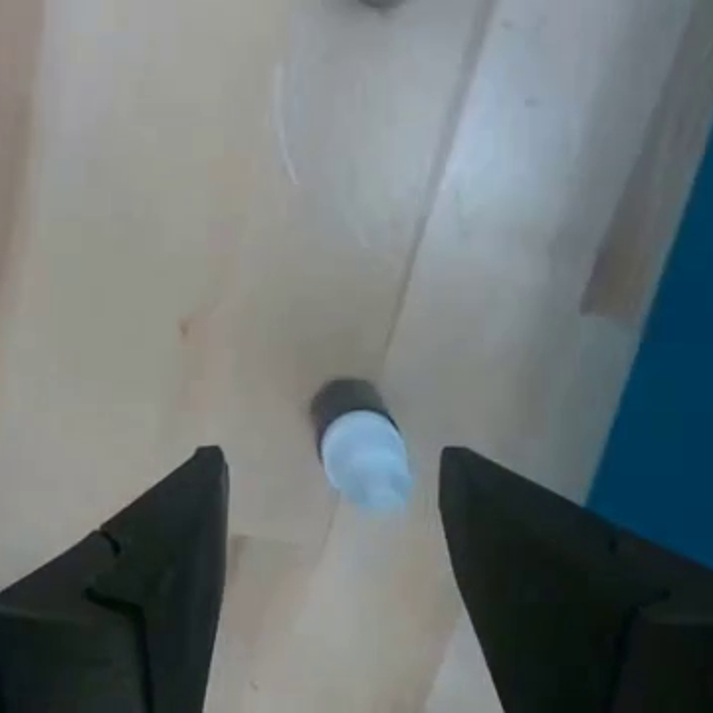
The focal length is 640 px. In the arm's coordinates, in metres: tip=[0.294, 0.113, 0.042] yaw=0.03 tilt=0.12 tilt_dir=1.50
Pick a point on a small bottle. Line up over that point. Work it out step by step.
Small bottle: at (359, 446)
Where the gripper would land: (311, 384)
Error right in the picture ~ 0.008 m
Error up in the picture ~ -0.004 m
Picture right, in the arm's axes = (cos(yaw), sin(yaw)) = (cos(0.03), sin(0.03)) = (1.000, 0.030)
Picture up, in the arm's axes = (-sin(yaw), cos(yaw)) = (-0.030, 1.000)
Move = error right * picture right + error up * picture up = 0.008 * (1.000, 0.030) + (-0.004) * (-0.030, 1.000) = (0.008, -0.004) m
Goal = tip + move = (0.294, 0.113) + (0.008, -0.004) = (0.302, 0.109) m
Distance to move = sqrt(0.008**2 + (-0.004)**2) = 0.009 m
Lined up to begin with (within 0.02 m)? 0.009 < 0.02, so yes
